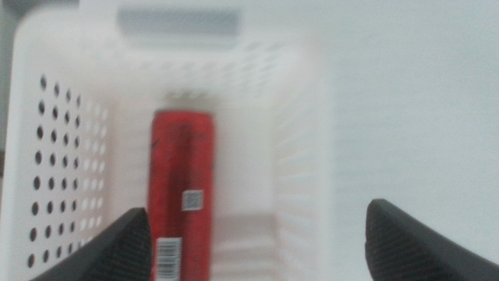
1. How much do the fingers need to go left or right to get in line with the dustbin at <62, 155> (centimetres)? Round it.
Roughly 13 centimetres left.
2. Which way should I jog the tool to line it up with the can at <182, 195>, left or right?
Easy: left.
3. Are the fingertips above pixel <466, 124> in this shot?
No.
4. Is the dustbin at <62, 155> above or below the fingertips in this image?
The dustbin at <62, 155> appears above the fingertips in the image.
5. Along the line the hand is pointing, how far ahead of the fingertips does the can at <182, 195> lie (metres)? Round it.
Close to 0.12 metres.
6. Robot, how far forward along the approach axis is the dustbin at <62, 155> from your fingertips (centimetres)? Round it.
The dustbin at <62, 155> is 12 centimetres ahead.
